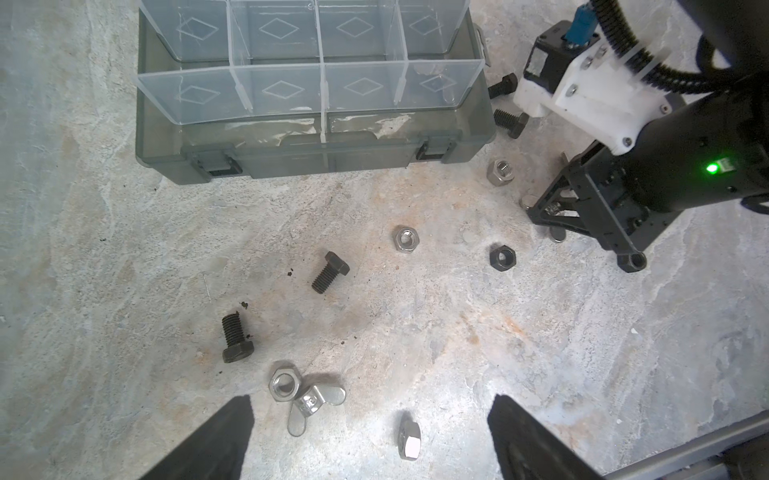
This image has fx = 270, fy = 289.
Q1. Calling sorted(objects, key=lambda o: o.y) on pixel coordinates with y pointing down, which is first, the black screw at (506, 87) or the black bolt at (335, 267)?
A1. the black screw

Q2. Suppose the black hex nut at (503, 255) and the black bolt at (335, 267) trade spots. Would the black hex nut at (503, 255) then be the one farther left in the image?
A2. yes

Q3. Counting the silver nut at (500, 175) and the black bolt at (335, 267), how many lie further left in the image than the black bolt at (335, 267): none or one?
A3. none

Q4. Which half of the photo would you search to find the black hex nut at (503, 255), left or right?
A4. right

